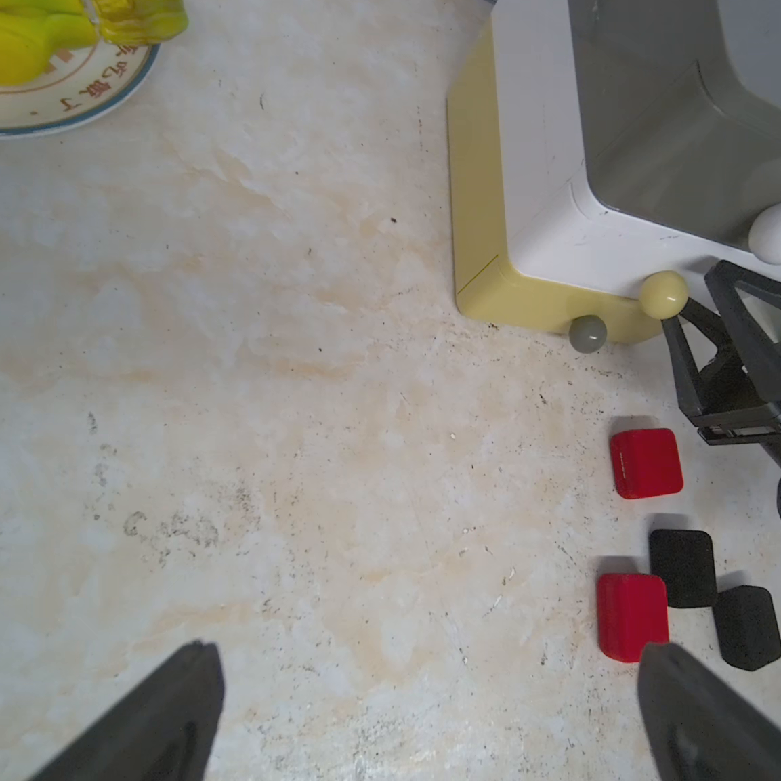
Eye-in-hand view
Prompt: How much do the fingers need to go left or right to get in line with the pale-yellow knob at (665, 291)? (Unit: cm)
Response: right 15.6

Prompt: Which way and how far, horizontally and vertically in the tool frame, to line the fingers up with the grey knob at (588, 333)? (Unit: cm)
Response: right 13.1; down 2.7

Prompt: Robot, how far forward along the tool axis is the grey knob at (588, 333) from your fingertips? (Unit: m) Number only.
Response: 0.269

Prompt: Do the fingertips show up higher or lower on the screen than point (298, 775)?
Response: higher

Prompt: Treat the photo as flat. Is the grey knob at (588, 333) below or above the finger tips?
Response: above

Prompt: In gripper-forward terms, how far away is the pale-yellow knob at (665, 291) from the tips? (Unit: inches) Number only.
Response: 8.7

